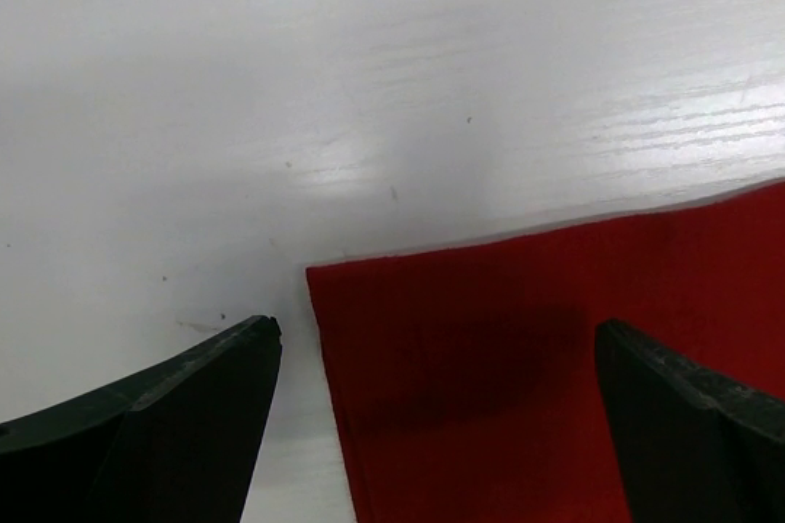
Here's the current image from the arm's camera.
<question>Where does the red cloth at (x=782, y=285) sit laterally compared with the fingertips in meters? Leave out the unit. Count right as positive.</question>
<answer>+0.10</answer>
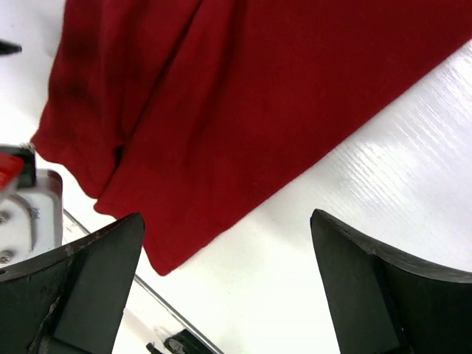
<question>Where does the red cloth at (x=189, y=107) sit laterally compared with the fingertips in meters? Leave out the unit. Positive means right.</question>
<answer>-0.03</answer>
